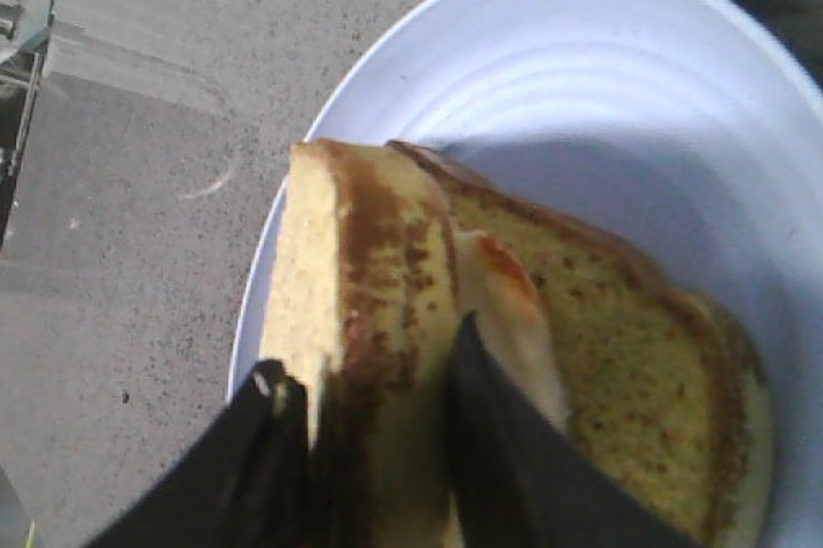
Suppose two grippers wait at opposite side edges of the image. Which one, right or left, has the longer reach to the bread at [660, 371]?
Left
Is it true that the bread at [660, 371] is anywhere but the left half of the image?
Yes
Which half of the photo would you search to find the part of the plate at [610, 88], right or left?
Right
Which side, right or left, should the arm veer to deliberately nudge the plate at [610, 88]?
Right
